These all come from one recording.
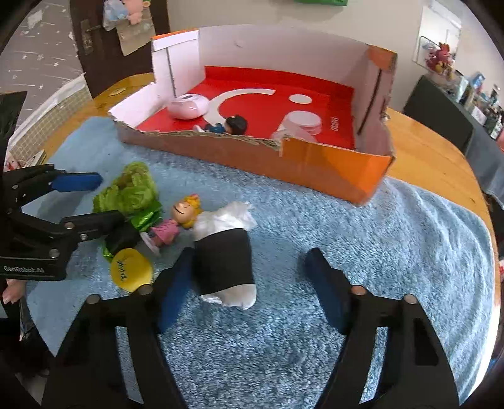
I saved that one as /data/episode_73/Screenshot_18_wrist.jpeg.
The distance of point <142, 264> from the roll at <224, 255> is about 0.051 m.
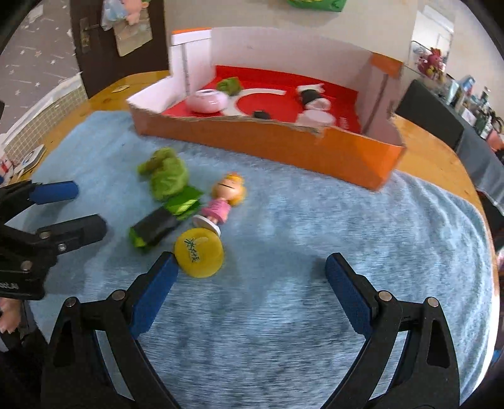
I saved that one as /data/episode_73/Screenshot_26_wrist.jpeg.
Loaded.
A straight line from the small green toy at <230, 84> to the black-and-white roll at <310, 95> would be 0.110 m long.
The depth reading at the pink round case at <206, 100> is 0.201 m.
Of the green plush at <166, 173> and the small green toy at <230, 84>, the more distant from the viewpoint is the small green toy.
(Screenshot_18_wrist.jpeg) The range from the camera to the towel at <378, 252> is 0.109 m.
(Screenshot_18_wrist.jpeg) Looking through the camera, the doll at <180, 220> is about 0.117 m away.
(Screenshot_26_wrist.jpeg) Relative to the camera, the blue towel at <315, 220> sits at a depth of 0.138 m.
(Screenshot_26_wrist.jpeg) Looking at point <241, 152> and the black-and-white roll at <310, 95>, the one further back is the black-and-white roll at <310, 95>.
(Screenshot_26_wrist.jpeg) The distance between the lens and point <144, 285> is 0.077 m.
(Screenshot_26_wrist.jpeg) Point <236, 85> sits 0.237 m from the camera.
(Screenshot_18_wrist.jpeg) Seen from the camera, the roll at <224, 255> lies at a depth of 0.097 m.
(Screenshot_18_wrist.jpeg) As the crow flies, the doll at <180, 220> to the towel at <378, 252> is 0.134 m.
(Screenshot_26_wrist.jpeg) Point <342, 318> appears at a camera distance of 0.098 m.
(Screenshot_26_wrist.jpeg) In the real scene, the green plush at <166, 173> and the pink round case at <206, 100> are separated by 0.121 m, point to point.
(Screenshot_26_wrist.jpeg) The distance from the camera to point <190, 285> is 0.115 m.
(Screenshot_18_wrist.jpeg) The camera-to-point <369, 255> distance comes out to 0.110 m.
